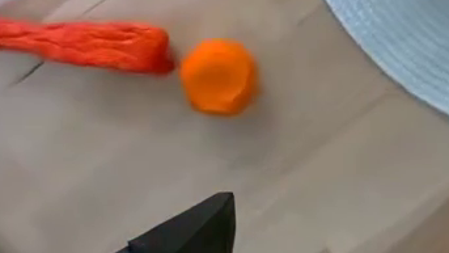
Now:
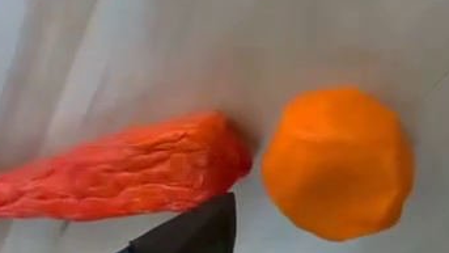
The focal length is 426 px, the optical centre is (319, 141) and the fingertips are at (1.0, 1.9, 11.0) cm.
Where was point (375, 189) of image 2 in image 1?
[233, 83]
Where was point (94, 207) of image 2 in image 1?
[69, 55]
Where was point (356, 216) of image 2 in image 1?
[220, 98]
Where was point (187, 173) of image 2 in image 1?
[141, 49]
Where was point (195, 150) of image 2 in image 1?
[152, 38]
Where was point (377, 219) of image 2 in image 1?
[229, 102]
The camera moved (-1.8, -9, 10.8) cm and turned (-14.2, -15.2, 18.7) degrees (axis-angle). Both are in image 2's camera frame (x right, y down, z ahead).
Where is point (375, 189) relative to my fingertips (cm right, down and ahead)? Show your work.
Match in image 1: (233, 83)
Lens distortion: small
With the camera's turn undone = (233, 83) rotated by (14.2, 15.2, -18.7) degrees = (312, -12)
Parallax in y = -12 - 189 = -201 px
Pixels from centre = -12 - 141 = -153 px
Depth = (focal length · move down - pixels from centre · move ahead) / parallax = (426 · (-9) - (-153) · 10.8) / (-201) = (-3834 - (-1652.4)) / (-201) = -2181.6 / (-201) = 10.9 cm
Right of the camera = (x - centre x) · depth / focal length = (375 - 319) · 10.9 / 426 = 1.4 cm
Down from the camera = (y - centre y) · depth / focal length = (189 - 141) · 10.9 / 426 = 1.2 cm
Offset = (right, down, depth) - fingertips = (1.4, 1.2, 10.9) - (1.0, 1.9, 11.0) = (0.4, -0.7, -0.1) cm
If I closed now, would that point be between the fingertips? yes
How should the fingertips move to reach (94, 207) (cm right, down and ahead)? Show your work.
Match in image 1: (69, 55)
Lens distortion: small
With the camera's turn undone = (69, 55) rotated by (14.2, 15.2, -18.7) degrees = (163, 21)
Parallax in y = 21 - 207 = -186 px
Pixels from centre = 21 - 141 = -120 px
Depth = (focal length · move down - pixels from centre · move ahead) / parallax = (426 · (-9) - (-120) · 10.8) / (-186) = (-3834 - (-1296)) / (-186) = -2538 / (-186) = 13.6 cm
Right of the camera = (x - centre x) · depth / focal length = (94 - 319) · 13.6 / 426 = -7.2 cm
Down from the camera = (y - centre y) · depth / focal length = (207 - 141) · 13.6 / 426 = 2.1 cm
Offset = (right, down, depth) - fingertips = (-7.2, 2.1, 13.6) - (1.0, 1.9, 11.0) = (-8.2, 0.2, 2.6) cm
If I closed now, would that point be between the fingertips? no
